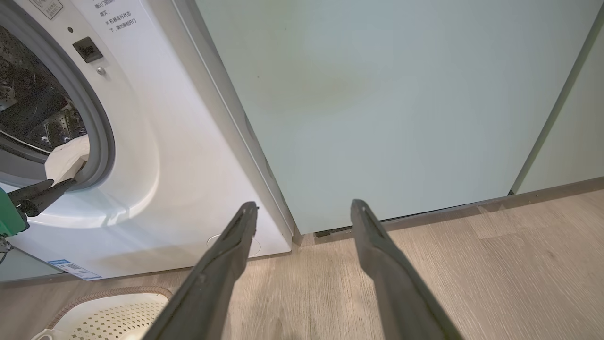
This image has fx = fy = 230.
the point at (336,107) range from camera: 28.7 cm
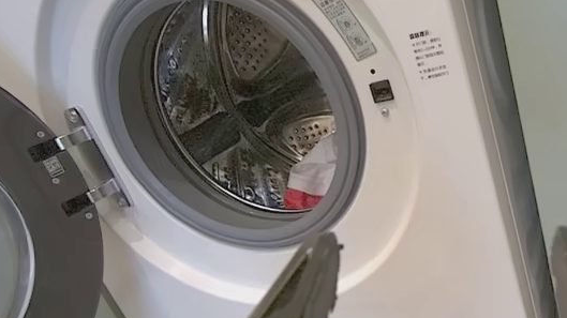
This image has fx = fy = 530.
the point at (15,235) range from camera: 67.7 cm
